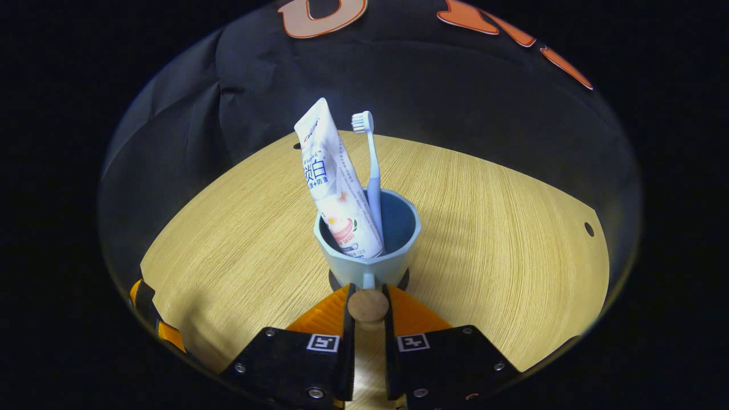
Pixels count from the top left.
Where along the depth axis is pixel (472, 246), counting from the camera?
~0.219 m.
closest to cam between pixel (384, 203) and pixel (327, 341)?
Pixel (327, 341).
How far into the scene is pixel (224, 285), counting from the camera?
~0.184 m.
Distance between pixel (288, 83) and pixel (384, 203) please
~0.535 m.
